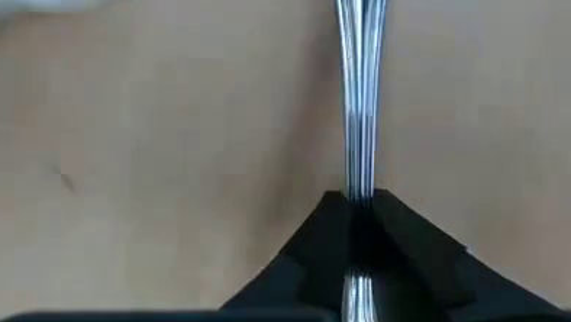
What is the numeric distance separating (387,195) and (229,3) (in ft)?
0.187

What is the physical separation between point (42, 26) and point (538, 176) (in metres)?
0.123

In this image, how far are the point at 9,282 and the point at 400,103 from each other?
0.108 meters

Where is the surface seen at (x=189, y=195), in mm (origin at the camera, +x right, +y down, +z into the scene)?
(-23, 8, 116)

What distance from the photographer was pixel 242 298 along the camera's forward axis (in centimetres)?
6.2

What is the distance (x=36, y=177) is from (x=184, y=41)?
5.1 cm

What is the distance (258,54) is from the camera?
10.9cm

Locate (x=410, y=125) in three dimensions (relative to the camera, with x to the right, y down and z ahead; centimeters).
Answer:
(2.9, -0.8, 10.6)

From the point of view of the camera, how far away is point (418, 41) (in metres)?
0.103

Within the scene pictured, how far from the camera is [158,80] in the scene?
0.114 m

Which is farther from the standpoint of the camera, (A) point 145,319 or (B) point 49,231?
(B) point 49,231

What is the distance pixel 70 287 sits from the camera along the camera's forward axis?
0.123 meters

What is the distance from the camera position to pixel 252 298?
0.202 ft

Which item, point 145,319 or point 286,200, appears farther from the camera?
point 286,200

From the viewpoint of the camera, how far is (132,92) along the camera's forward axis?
115mm

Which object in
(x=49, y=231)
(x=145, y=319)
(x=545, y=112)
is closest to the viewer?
(x=145, y=319)

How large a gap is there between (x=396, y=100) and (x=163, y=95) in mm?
55

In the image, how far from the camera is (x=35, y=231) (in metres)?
0.123

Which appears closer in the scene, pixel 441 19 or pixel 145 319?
pixel 145 319

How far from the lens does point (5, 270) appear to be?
0.126m

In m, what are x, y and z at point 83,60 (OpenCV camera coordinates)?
(-0.049, -0.025, 0.116)

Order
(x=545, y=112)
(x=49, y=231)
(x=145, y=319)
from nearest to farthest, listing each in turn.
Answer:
1. (x=145, y=319)
2. (x=545, y=112)
3. (x=49, y=231)

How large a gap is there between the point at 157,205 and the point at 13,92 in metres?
0.046
